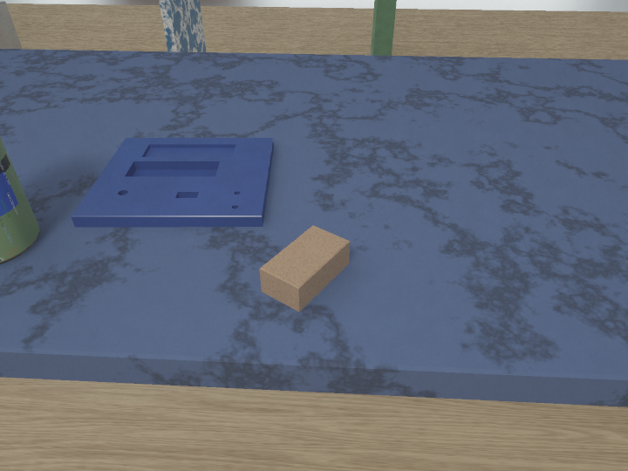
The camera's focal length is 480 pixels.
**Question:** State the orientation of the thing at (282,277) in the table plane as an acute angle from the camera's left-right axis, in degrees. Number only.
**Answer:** 54

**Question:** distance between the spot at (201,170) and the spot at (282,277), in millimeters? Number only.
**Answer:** 200

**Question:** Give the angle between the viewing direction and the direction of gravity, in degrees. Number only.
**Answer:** 53

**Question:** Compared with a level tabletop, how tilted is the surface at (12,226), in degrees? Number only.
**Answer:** 90

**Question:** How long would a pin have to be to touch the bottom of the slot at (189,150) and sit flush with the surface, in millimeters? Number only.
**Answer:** 4

